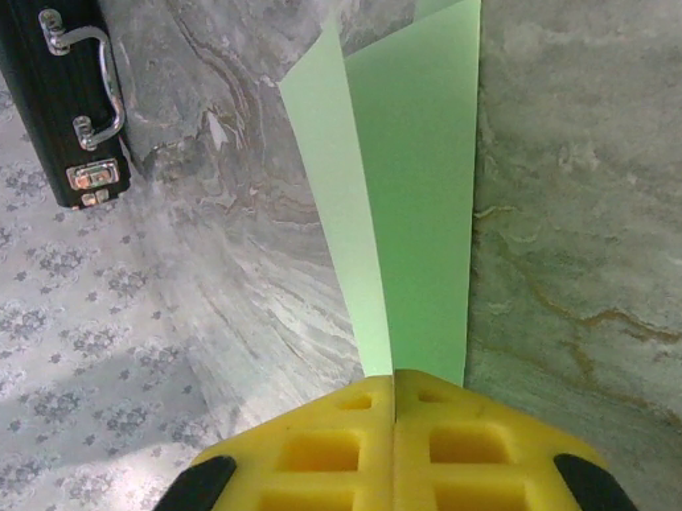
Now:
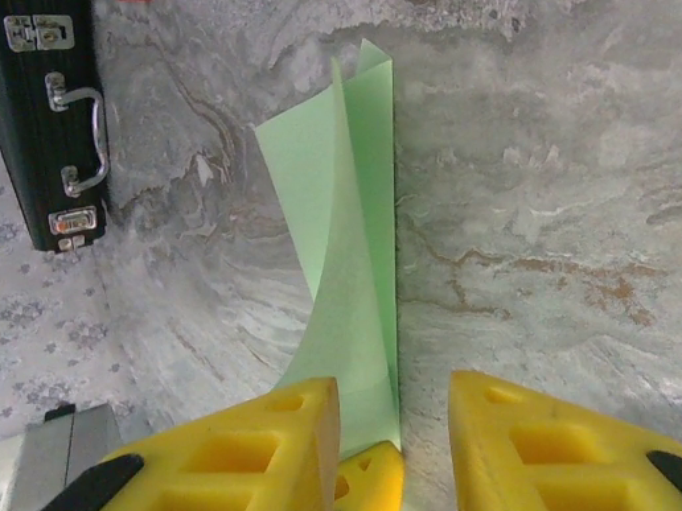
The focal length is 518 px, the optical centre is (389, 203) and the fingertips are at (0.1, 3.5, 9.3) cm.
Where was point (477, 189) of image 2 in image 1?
[640, 219]
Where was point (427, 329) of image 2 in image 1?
[521, 392]
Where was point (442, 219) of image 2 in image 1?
[561, 253]
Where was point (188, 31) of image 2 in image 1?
out of view
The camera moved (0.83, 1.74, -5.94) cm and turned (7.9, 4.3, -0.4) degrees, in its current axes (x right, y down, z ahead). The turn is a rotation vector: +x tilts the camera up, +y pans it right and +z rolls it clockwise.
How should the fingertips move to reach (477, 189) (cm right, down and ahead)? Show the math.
Same point in image 1: (640, 219)
Lens distortion: small
Without the rotation = (640, 219) rotated by (-7.9, -4.3, 0.4) degrees = (596, 291)
Disparity in x = 596 - 477 = 119 px
Pixels from centre = 596 - 389 = 207 px
Depth = (focal length * move right - pixels from centre * move ahead) / disparity = (518 * 0.83 - 207 * (-5.94)) / 119 = (429.94 - (-1229.58)) / 119 = 1659.52 / 119 = 13.9 cm
Right of the camera = (x - centre x) * depth / focal length = (477 - 389) * 13.9 / 518 = 2.4 cm
Down from the camera = (y - centre y) * depth / focal length = (189 - 203) * 13.9 / 518 = -0.4 cm
From the fingertips = (right, down, depth) - fingertips = (2.4, -0.4, 13.9) - (0.1, 3.5, 9.3) = (2.3, -3.9, 4.6) cm
Would the fingertips close on that exact spot? no
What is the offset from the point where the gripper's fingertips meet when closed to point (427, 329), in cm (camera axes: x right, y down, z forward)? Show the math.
Same point in image 1: (521, 392)
Lens distortion: small
Without the rotation = (521, 392) rotated by (-7.9, -4.3, 0.4) degrees = (486, 475)
Disparity in y = 475 - 329 = 146 px
Pixels from centre = 475 - 203 = 272 px
Depth = (focal length * move down - pixels from centre * move ahead) / disparity = (518 * 1.74 - 272 * (-5.94)) / 146 = (901.32 - (-1615.68)) / 146 = 2517 / 146 = 17.2 cm
Right of the camera = (x - centre x) * depth / focal length = (427 - 389) * 17.2 / 518 = 1.3 cm
Down from the camera = (y - centre y) * depth / focal length = (329 - 203) * 17.2 / 518 = 4.2 cm
From the fingertips = (right, down, depth) - fingertips = (1.3, 4.2, 17.2) - (0.1, 3.5, 9.3) = (1.2, 0.7, 7.9) cm
Would the fingertips close on that exact spot? no
